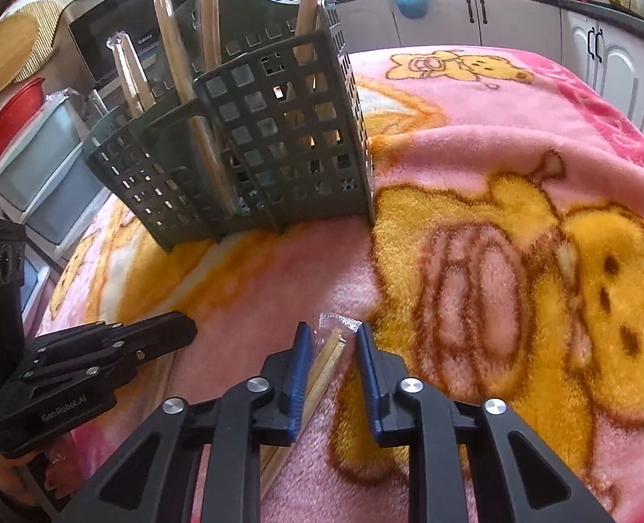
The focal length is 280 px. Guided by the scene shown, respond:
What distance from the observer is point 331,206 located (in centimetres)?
15.9

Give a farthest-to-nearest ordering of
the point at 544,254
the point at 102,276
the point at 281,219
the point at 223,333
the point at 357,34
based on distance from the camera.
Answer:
the point at 357,34, the point at 102,276, the point at 281,219, the point at 223,333, the point at 544,254

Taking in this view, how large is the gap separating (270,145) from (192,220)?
0.089 metres

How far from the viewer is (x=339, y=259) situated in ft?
0.482

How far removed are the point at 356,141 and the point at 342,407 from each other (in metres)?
0.116

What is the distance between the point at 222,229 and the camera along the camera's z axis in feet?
0.612

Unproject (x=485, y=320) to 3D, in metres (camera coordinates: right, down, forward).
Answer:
(0.070, 0.025, 0.103)

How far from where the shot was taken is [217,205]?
0.557 ft

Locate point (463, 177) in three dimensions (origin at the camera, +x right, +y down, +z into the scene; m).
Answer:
(0.089, -0.054, 0.155)

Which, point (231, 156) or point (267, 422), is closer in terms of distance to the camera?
point (267, 422)

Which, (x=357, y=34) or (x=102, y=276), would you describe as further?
(x=357, y=34)

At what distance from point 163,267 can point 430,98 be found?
29.2 cm

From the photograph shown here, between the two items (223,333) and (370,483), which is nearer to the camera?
(370,483)

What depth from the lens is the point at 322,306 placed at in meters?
0.134

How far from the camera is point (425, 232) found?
14.0cm

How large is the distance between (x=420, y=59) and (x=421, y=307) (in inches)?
16.02

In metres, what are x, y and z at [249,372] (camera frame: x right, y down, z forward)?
(-0.036, 0.053, 0.124)

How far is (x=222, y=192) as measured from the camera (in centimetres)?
16.4

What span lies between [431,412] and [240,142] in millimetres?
136

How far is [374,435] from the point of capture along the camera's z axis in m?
0.065

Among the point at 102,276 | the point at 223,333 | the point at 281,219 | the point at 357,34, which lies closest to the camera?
the point at 223,333

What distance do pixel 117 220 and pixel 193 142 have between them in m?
0.281

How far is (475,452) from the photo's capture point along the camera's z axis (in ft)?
0.183
